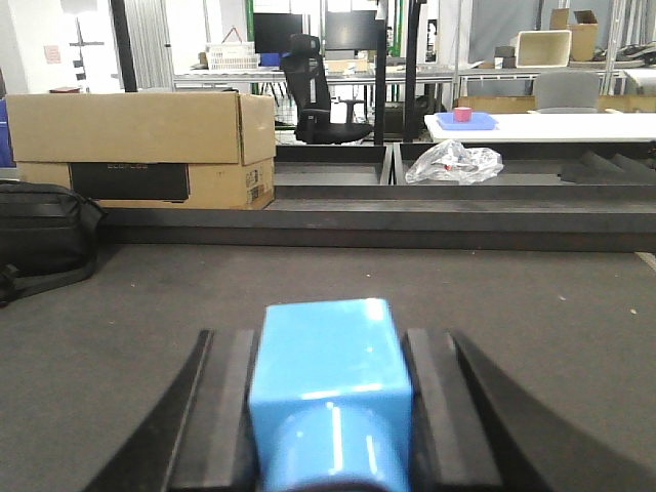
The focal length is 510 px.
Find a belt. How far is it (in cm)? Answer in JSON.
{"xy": [533, 309], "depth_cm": 74.2}
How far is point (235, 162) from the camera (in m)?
0.949
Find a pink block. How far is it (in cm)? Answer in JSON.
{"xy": [463, 115], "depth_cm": 216.6}
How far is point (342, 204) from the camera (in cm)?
115.7
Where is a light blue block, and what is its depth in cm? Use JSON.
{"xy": [328, 380], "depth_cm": 9.0}
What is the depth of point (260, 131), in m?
1.046
